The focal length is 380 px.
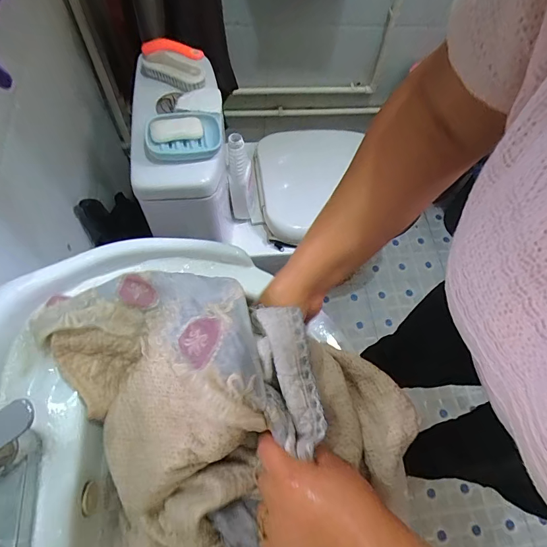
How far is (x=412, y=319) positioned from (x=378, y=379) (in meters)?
0.416

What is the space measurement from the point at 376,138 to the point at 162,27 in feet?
1.951

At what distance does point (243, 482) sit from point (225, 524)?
34 mm

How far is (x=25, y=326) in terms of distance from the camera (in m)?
0.422

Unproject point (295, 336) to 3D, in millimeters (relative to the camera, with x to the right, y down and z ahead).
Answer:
(19, 54, 323)

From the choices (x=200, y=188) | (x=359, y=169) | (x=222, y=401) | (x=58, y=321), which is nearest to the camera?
(x=222, y=401)

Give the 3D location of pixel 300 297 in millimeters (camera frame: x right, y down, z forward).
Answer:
(26, 24, 373)

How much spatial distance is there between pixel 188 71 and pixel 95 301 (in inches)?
19.05

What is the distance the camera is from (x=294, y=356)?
318mm

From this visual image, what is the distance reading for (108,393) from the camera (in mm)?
416

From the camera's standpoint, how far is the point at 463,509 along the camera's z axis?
105.2 cm

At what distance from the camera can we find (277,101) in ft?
4.418

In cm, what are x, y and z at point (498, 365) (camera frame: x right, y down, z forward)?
(13.4, 5.5, 22.6)

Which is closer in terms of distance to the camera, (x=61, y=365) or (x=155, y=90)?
(x=61, y=365)

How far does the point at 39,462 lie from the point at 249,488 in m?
0.213

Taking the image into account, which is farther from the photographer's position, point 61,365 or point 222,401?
point 61,365

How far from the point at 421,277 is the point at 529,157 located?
1.274 metres

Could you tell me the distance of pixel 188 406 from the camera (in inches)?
13.56

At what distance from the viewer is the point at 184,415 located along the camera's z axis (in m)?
0.345

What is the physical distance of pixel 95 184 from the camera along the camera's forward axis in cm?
95.3

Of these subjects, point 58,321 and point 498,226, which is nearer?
point 498,226

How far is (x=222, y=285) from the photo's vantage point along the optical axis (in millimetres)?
384

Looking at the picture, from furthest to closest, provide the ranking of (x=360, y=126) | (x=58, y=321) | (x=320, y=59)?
(x=360, y=126), (x=320, y=59), (x=58, y=321)
